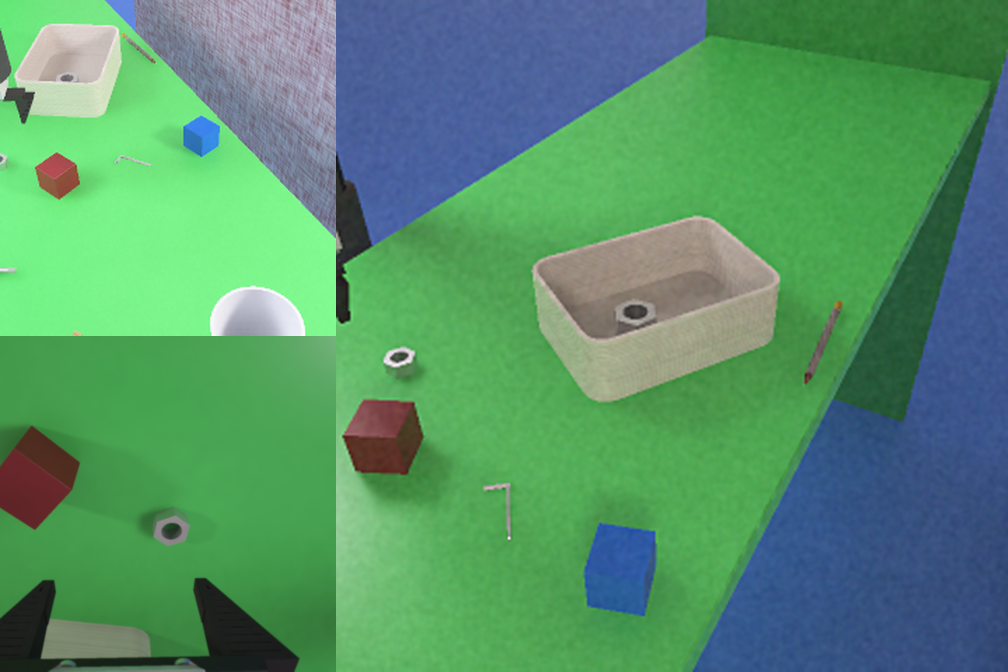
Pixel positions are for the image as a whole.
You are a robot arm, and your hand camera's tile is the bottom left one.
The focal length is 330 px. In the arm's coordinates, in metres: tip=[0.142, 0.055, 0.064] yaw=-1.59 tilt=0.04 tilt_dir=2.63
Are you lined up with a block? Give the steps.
Block: at (32, 479)
Going straight down, the gripper lands at: (126, 468)
Error right in the image ≈ -0.057 m
Error up in the image ≈ 0.013 m (measured parallel to the ground, though from here the point appears below the landing spot)
Image right, in the arm's axes = (cos(yaw), sin(yaw)) = (cos(-1.59), sin(-1.59)) = (-0.019, -1.000)
Image up, in the arm's axes = (-sin(yaw), cos(yaw)) = (1.000, -0.019)
Move = error right * image right + error up * image up = -0.057 * (-0.019, -1.000) + 0.013 * (1.000, -0.019) = (0.014, 0.057) m
Goal = tip + move = (0.142, 0.055) + (0.014, 0.057) = (0.156, 0.112) m
Length of the move = sqrt(0.014^2 + 0.057^2) = 0.059 m
Lined up (within 0.02 m)? 0.059 >= 0.02, so no
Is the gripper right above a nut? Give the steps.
Nut: at (173, 533)
Going straight down, the gripper lands at: (126, 468)
Error right in the image ≈ 0.038 m
Error up in the image ≈ -0.054 m
Image right, in the arm's axes = (cos(yaw), sin(yaw)) = (cos(-1.59), sin(-1.59)) = (-0.019, -1.000)
Image up, in the arm's axes = (-sin(yaw), cos(yaw)) = (1.000, -0.019)
Move = error right * image right + error up * image up = 0.038 * (-0.019, -1.000) + (-0.054) * (1.000, -0.019) = (-0.055, -0.037) m
Goal = tip + move = (0.142, 0.055) + (-0.055, -0.037) = (0.087, 0.018) m
Length of the move = sqrt((-0.055)^2 + (-0.037)^2) = 0.066 m
Lined up (within 0.02 m)? 0.066 >= 0.02, so no
